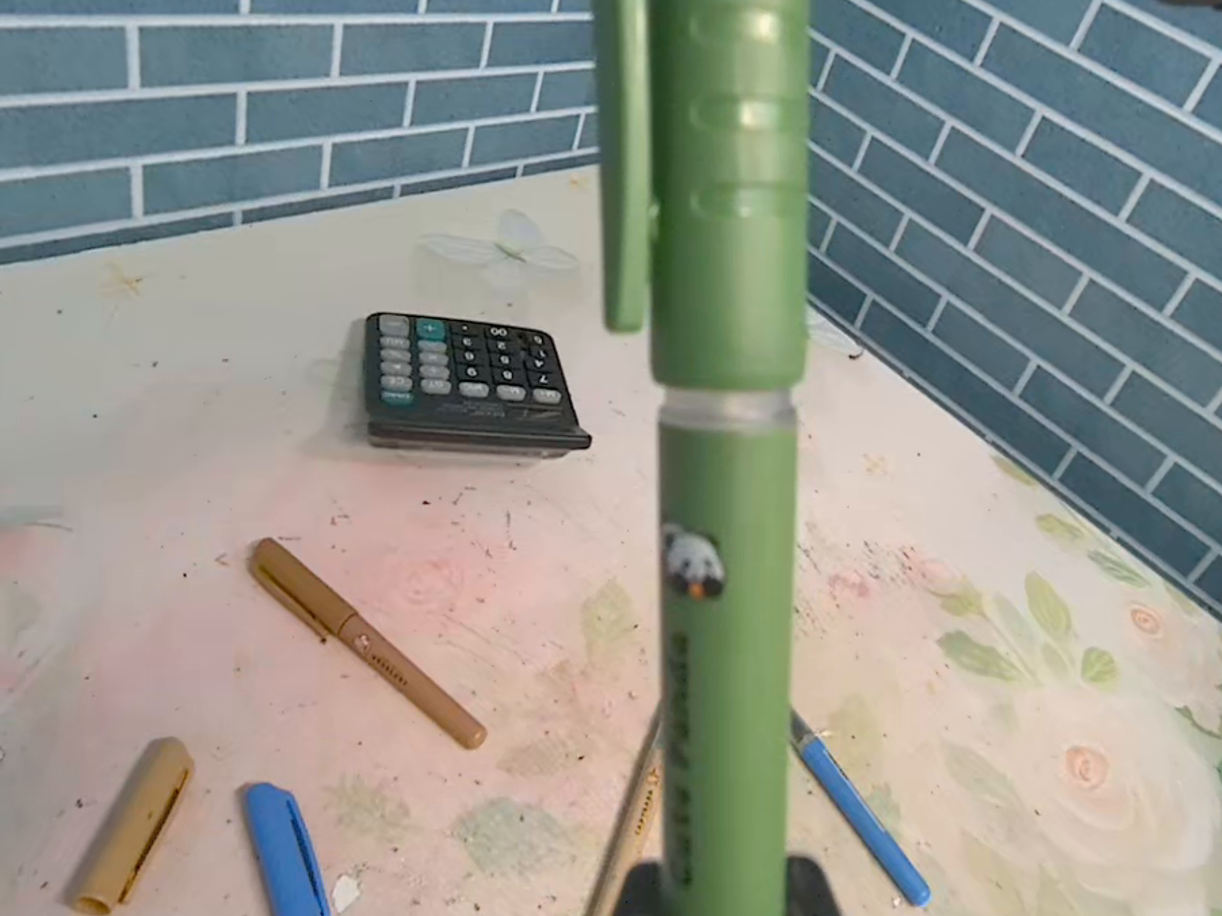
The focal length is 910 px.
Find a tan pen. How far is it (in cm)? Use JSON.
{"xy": [630, 824], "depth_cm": 39.3}
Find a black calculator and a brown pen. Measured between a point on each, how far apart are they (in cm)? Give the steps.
Black calculator: pixel (468, 384), depth ≈ 53.5 cm
Brown pen: pixel (323, 610), depth ≈ 41.5 cm
Gap across the image ≈ 9.9 cm
Depth gap = 53.5 - 41.5 = 12.0 cm
Distance = √(gap across the image² + depth gap²) = √(9.9² + 12.0²) = 15.6 cm
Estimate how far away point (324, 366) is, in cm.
54.3
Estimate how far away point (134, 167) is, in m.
0.55
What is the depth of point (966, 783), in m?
0.47
